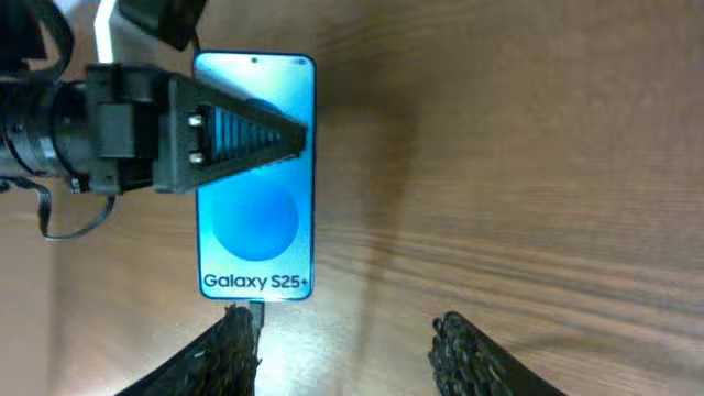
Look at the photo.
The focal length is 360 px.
**How much reach is still needed along the approach axis to get level with the phone?**
about 4.1 inches

**Estimate how far the phone sits to the left or right of the gripper tips.**
left by 2.0 inches

